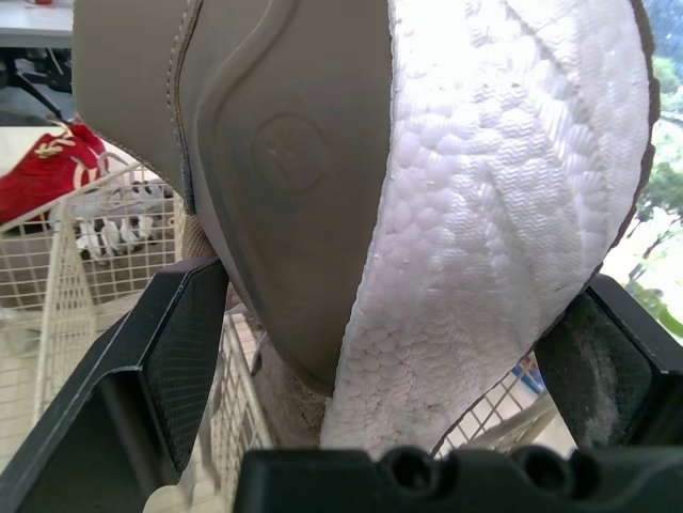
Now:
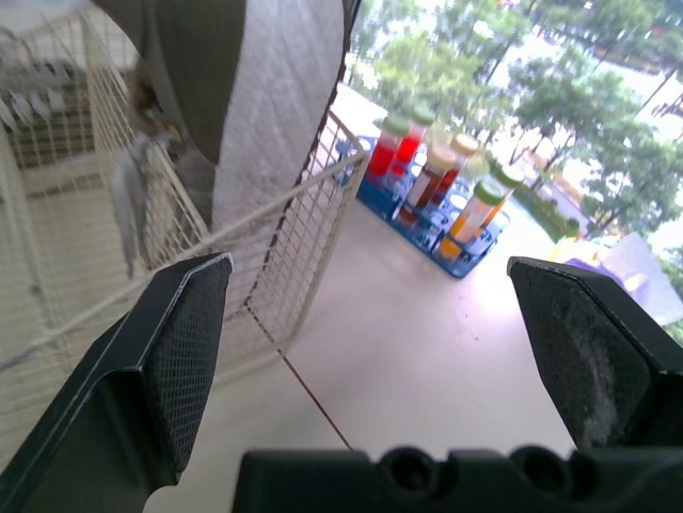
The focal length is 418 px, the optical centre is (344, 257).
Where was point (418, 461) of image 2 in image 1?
on the gripper
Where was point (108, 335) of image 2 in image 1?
on the gripper
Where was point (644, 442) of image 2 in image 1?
on the gripper
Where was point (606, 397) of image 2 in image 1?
on the gripper
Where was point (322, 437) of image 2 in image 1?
out of view
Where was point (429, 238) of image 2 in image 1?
hidden
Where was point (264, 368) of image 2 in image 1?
out of view
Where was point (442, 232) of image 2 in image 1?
hidden
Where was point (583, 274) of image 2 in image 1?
on the gripper
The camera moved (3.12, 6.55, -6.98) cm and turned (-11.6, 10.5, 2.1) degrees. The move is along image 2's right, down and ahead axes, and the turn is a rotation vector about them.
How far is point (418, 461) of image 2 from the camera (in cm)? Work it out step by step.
In image 1: it moves with the camera, so can't triangulate
Depth by eye ≈ 5.0 cm
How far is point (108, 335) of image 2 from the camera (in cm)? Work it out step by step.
In image 1: it moves with the camera, so can't triangulate
Depth by eye ≈ 6.5 cm
